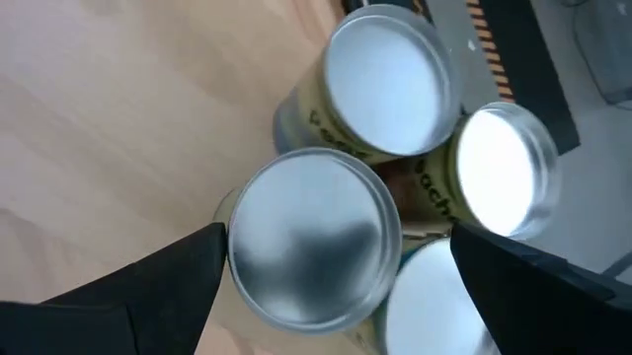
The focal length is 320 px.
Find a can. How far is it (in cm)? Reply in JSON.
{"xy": [369, 106], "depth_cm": 13.3}
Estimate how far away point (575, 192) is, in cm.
177.2
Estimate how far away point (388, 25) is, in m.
0.14
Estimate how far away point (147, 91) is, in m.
0.20
